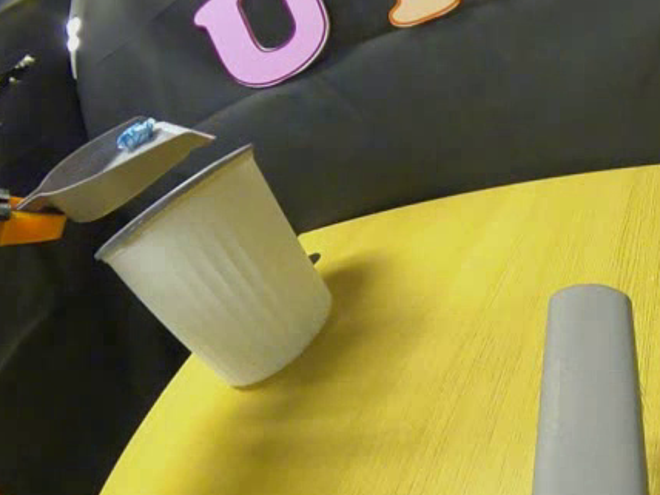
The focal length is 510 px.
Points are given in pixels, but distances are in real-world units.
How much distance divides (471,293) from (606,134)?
0.40 m

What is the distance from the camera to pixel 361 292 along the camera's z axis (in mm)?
716

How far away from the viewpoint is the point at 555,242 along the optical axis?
57.4cm

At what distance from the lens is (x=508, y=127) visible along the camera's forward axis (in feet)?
2.60

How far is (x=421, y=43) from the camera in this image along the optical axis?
0.81 m

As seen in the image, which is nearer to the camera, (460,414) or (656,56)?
(460,414)

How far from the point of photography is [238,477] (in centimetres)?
48.7

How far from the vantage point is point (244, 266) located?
0.59m

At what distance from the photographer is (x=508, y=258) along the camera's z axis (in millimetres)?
595

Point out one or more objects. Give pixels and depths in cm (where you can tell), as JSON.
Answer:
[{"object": "dustpan", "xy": [107, 170]}, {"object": "grey broom handle", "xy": [588, 451], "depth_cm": 10.9}, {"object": "bin", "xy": [222, 266]}]

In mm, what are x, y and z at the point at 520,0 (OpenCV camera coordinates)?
(228, -465, 676)

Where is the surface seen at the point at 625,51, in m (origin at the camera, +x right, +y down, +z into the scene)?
(0.387, -0.372, 0.617)

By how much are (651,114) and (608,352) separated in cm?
68.7

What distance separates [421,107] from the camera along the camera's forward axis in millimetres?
869

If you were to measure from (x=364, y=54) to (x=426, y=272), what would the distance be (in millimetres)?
512

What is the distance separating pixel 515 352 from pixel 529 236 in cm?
25.4

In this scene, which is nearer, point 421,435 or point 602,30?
point 421,435

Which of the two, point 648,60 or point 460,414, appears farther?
point 648,60
